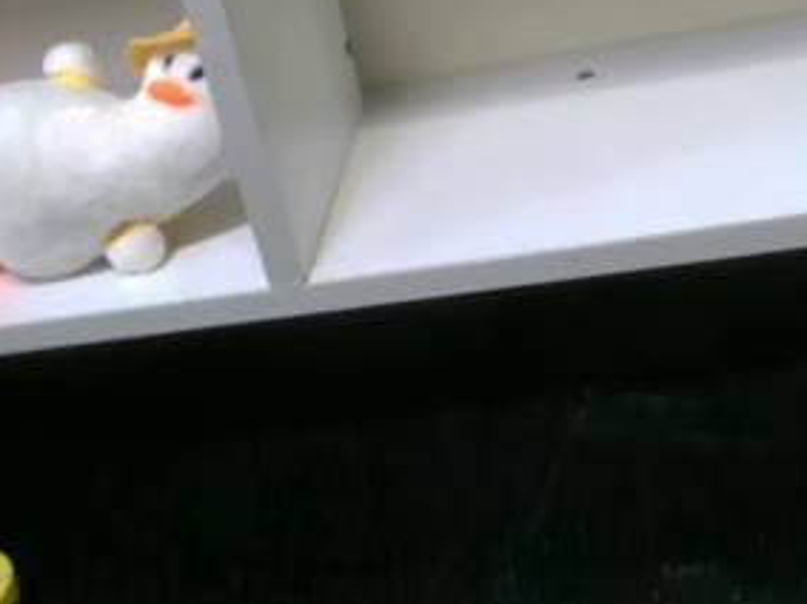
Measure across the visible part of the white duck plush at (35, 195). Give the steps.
Physical size ≈ 7.4 cm
Edge pixels: (16, 84), (49, 277)
Size in pixels = √((49 - 16)² + (277 - 84)²) = 196 px
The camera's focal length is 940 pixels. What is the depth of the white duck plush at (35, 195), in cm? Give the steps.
Distance from the camera = focal length × physical size / size in pixels = 940 × 7.4 / 196 = 35.5 cm
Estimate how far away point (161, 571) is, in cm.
33.9
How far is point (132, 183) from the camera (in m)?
0.338
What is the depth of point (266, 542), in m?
0.339
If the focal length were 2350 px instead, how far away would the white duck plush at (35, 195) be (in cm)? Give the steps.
Distance from the camera = focal length × physical size / size in pixels = 2350 × 7.4 / 196 = 88.7 cm
